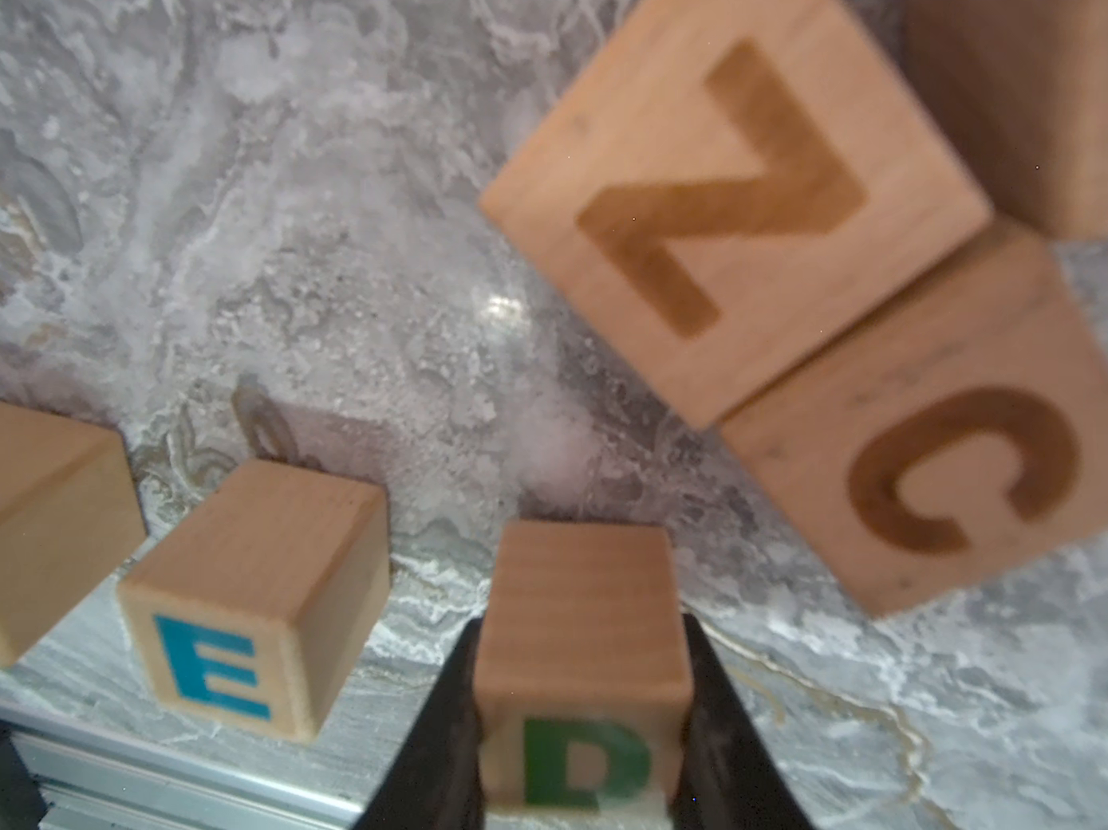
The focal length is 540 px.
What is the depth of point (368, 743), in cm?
14.4
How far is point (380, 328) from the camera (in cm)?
8.8
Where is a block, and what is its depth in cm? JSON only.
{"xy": [735, 186], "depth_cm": 4.2}
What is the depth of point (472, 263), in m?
0.081
